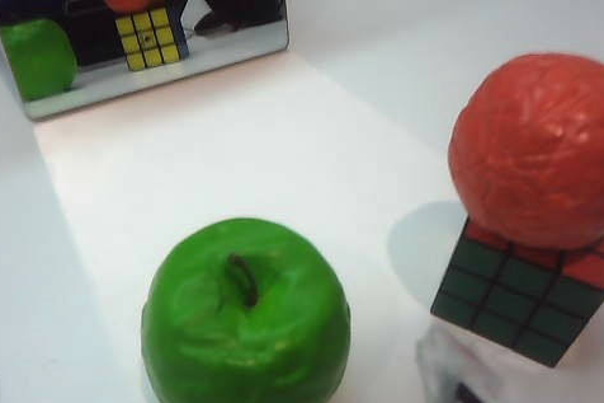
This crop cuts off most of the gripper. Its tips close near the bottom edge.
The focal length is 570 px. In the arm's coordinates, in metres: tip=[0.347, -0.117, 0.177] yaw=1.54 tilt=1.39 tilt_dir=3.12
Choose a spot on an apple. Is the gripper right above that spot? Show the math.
Apple: at (245, 331)
Spot straight below the gripper: below the picture
Gap right in the picture ~ 0.000 m
Gap up in the picture ~ 0.064 m
Picture right, in the arm's axes = (cos(yaw), sin(yaw)) = (cos(1.54), sin(1.54)) = (0.031, 1.000)
Picture up, in the arm's axes = (-sin(yaw), cos(yaw)) = (-1.000, 0.031)
Move = gap right * picture right + gap up * picture up = 0.000 * (0.031, 1.000) + 0.064 * (-1.000, 0.031) = (-0.064, 0.002) m
Goal = tip + move = (0.347, -0.117) + (-0.064, 0.002) = (0.283, -0.115) m
Length of the move = sqrt((-0.064)**2 + 0.002**2) = 0.064 m
Lined up (within 0.02 m)? 0.064 >= 0.02, so no
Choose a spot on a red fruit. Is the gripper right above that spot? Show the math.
Red fruit: at (553, 165)
Spot straight below the gripper: below the picture
Gap right in the picture ~ 0.104 m
Gap up in the picture ~ 0.101 m
Picture right, in the arm's axes = (cos(yaw), sin(yaw)) = (cos(1.54), sin(1.54)) = (0.031, 1.000)
Picture up, in the arm's axes = (-sin(yaw), cos(yaw)) = (-1.000, 0.031)
Move = gap right * picture right + gap up * picture up = 0.104 * (0.031, 1.000) + 0.101 * (-1.000, 0.031) = (-0.098, 0.107) m
Goal = tip + move = (0.347, -0.117) + (-0.098, 0.107) = (0.249, -0.010) m
Length of the move = sqrt((-0.098)**2 + 0.107**2) = 0.145 m
Lined up (within 0.02 m)? 0.145 >= 0.02, so no
